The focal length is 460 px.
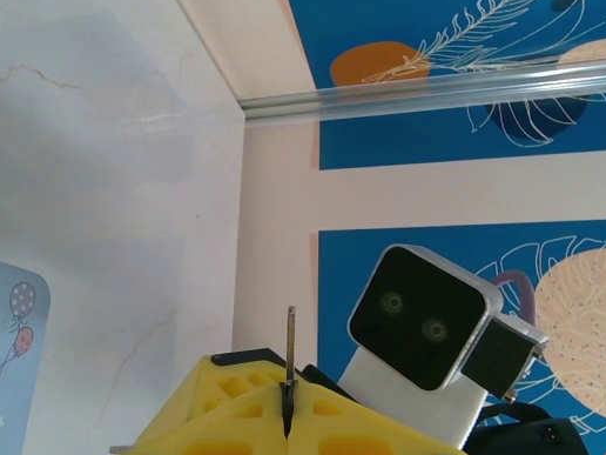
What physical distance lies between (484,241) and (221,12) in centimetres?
52.0

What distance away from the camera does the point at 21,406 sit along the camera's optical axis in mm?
212

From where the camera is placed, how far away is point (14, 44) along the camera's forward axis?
0.315 meters

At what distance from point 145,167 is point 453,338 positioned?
0.403m

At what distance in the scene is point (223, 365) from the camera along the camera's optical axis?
145 mm

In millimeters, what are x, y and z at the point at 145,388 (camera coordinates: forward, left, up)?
(459, 161, -164)

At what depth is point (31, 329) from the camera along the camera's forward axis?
0.221 m

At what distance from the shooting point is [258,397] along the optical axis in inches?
3.28

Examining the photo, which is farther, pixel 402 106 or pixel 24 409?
pixel 402 106

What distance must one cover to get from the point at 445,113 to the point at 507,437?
0.678 metres

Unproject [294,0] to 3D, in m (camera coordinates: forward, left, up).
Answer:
(0.629, 0.012, 0.307)

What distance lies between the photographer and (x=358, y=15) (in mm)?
658

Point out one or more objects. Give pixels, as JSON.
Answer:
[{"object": "key", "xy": [289, 346]}]

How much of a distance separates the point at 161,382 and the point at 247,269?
0.316 metres

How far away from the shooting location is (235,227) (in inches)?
29.59

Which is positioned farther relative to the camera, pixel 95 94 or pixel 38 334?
pixel 95 94

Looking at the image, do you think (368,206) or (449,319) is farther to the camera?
(368,206)

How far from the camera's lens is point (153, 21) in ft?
1.684
